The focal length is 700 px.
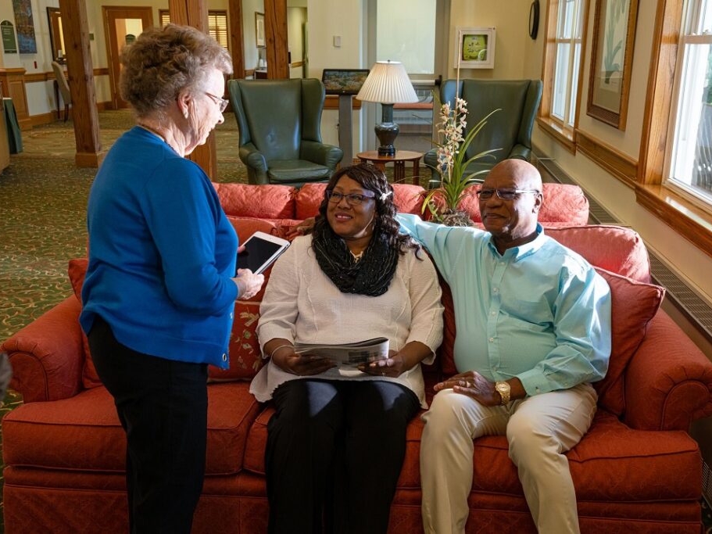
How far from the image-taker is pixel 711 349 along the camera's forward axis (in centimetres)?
229

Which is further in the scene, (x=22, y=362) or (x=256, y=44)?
(x=256, y=44)

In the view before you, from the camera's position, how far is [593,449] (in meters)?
1.92

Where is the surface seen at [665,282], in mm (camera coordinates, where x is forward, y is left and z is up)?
(2731, -1220, -62)

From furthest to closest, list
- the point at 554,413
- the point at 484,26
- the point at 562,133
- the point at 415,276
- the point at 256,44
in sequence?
1. the point at 256,44
2. the point at 484,26
3. the point at 562,133
4. the point at 415,276
5. the point at 554,413

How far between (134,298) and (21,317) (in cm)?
292

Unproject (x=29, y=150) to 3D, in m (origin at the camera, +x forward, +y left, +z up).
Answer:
(9.94, 4.61, 1.64)

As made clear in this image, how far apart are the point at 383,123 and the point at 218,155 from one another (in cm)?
416

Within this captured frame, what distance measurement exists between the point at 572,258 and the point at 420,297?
0.49 metres

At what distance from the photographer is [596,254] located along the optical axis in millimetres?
2375

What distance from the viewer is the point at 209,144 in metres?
5.60

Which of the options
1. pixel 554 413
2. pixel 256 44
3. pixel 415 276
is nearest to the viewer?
pixel 554 413

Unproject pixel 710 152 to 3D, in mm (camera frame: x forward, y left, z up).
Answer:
(2924, -1499, 485)

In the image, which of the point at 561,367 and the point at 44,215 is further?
the point at 44,215

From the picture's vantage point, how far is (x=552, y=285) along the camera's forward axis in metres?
2.09

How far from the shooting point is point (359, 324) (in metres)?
2.18

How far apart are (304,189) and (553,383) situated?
1404mm

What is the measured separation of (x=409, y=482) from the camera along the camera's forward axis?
6.42 ft

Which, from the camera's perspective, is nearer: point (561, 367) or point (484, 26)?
point (561, 367)

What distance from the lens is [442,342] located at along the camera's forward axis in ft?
7.73

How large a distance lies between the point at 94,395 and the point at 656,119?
9.01 feet

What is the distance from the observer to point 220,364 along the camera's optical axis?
162 cm

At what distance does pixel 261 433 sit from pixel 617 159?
9.05ft
